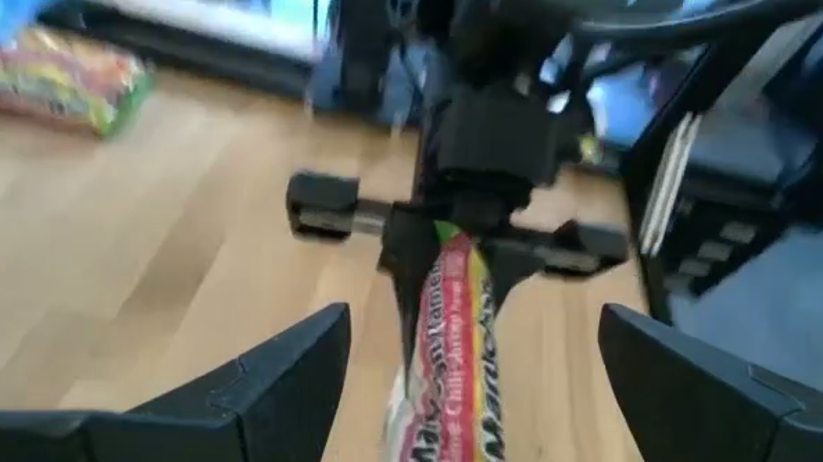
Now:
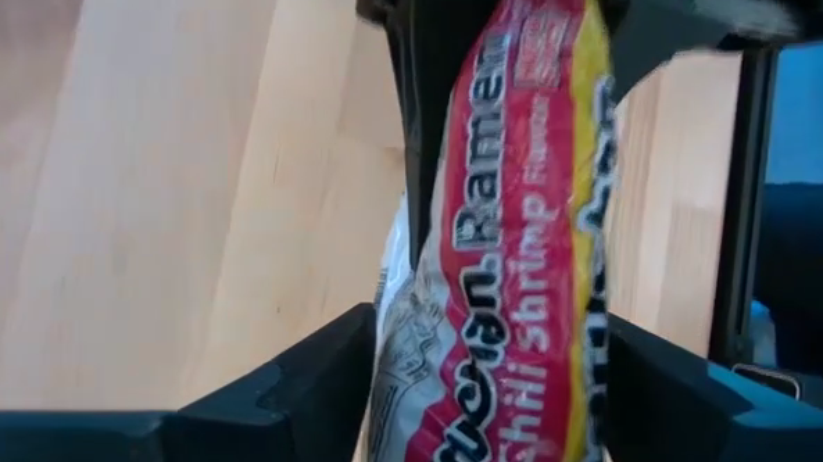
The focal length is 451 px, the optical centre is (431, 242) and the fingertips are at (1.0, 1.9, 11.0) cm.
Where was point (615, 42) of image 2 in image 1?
[492, 266]
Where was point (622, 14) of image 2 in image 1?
[492, 255]
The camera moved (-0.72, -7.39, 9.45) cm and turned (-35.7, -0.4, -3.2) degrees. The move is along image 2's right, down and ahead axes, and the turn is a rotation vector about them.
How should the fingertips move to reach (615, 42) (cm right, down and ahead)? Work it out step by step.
Match in image 1: (492, 266)
Lens distortion: small
Corrected for the turn = (492, 266) rotated by (35.7, 0.4, 3.2) degrees = (514, -42)
Disparity in x = 514 - 615 = -101 px
Pixels from centre = 514 - 431 = 83 px
Depth = (focal length * move right - pixels from centre * move ahead) / disparity = (451 * (-0.72) - 83 * 9.45) / (-101) = (-324.72 - 784.35) / (-101) = -1109.07 / (-101) = 11.0 cm
Right of the camera = (x - centre x) * depth / focal length = (615 - 431) * 11.0 / 451 = 4.5 cm
Down from the camera = (y - centre y) * depth / focal length = (42 - 242) * 11.0 / 451 = -4.9 cm
Offset = (right, down, depth) - fingertips = (4.5, -4.9, 11.0) - (1.0, 1.9, 11.0) = (3.5, -6.8, 0.0) cm
If I closed now, would that point be between the fingertips? no
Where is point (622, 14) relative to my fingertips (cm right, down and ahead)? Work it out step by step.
Match in image 1: (492, 255)
Lens distortion: small
Corrected for the turn = (492, 255) rotated by (35.7, 0.4, 3.2) degrees = (516, -58)
Disparity in x = 516 - 622 = -106 px
Pixels from centre = 516 - 431 = 85 px
Depth = (focal length * move right - pixels from centre * move ahead) / disparity = (451 * (-0.72) - 85 * 9.45) / (-106) = (-324.72 - 803.25) / (-106) = -1127.97 / (-106) = 10.6 cm
Right of the camera = (x - centre x) * depth / focal length = (622 - 431) * 10.6 / 451 = 4.5 cm
Down from the camera = (y - centre y) * depth / focal length = (14 - 242) * 10.6 / 451 = -5.4 cm
Offset = (right, down, depth) - fingertips = (4.5, -5.4, 10.6) - (1.0, 1.9, 11.0) = (3.5, -7.3, -0.4) cm
If I closed now, would that point be between the fingertips? no
